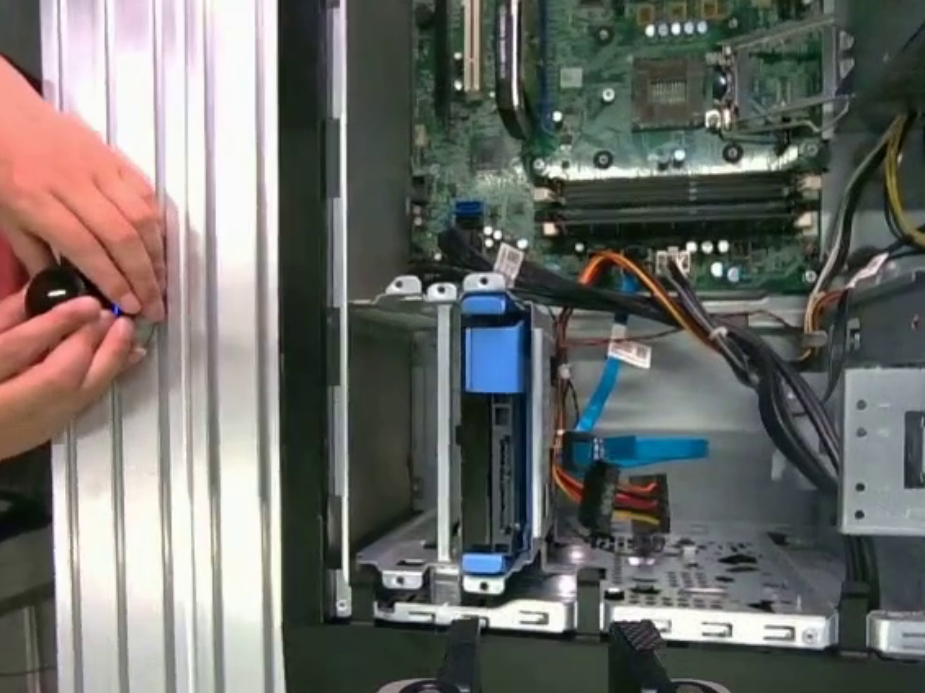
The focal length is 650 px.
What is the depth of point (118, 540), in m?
0.482
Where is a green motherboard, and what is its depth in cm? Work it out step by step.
Pixel: (634, 159)
Edges: (414, 147), (824, 147)
Size in the image = 824 - 414 = 410 px
True size ≈ 24.6 cm
Depth = focal length × true size / size in the image = 650 × 24.6 / 410 = 39.0 cm
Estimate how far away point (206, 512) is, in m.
0.466
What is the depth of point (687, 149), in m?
0.384
